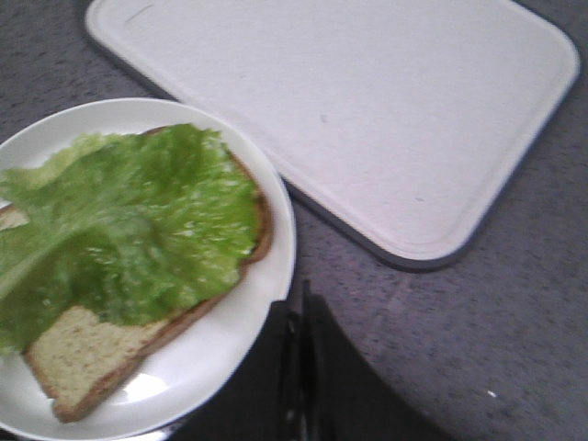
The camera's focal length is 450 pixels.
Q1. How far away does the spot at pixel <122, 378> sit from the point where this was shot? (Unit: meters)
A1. 0.218 m

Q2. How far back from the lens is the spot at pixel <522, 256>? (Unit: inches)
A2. 11.1 in

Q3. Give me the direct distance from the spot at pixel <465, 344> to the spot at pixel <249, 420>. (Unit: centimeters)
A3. 22.1 cm

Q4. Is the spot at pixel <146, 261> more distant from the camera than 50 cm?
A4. no

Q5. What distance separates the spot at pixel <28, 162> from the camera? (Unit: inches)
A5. 10.5 in

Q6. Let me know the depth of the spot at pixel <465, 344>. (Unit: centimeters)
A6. 25.6 cm

